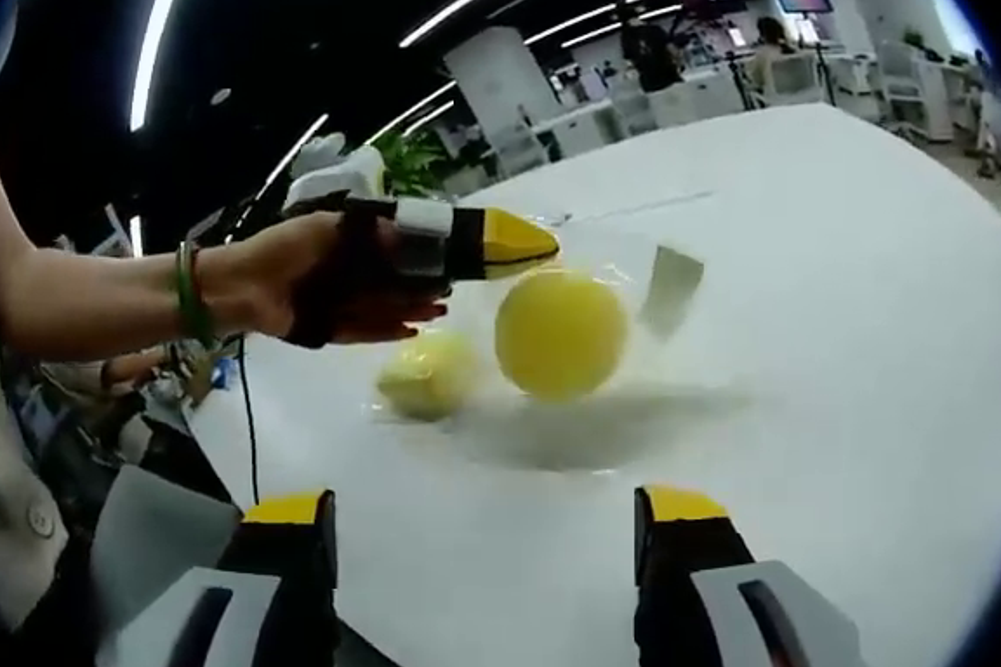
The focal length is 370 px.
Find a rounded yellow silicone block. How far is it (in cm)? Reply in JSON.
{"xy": [560, 320], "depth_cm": 20.7}
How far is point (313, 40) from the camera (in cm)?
268.1
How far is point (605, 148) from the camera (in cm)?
95.3
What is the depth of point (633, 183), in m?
0.578
